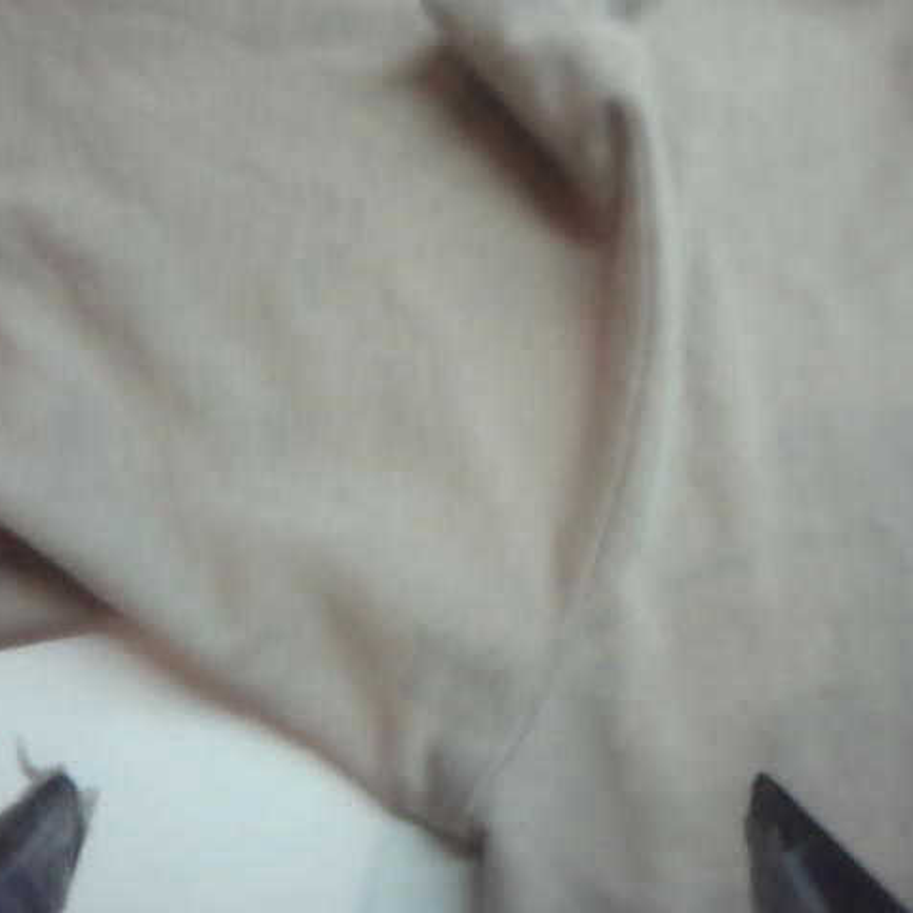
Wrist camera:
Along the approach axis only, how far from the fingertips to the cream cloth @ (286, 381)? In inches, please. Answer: Around 5.1 in
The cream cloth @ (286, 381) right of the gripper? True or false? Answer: False
